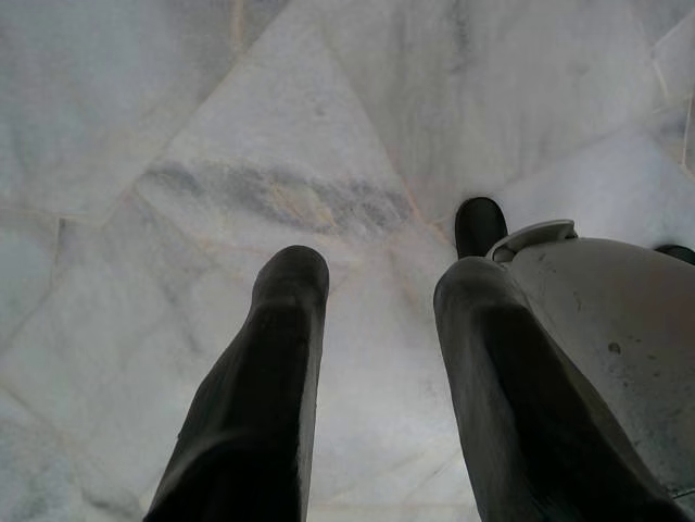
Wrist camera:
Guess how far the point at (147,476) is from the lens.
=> It's 28.4 inches away.
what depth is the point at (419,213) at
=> The point at (419,213) sits about 24.7 inches away.
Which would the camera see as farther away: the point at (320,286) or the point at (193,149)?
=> That would be the point at (193,149).
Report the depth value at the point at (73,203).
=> 26.0 inches.
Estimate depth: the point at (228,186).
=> 25.2 inches.
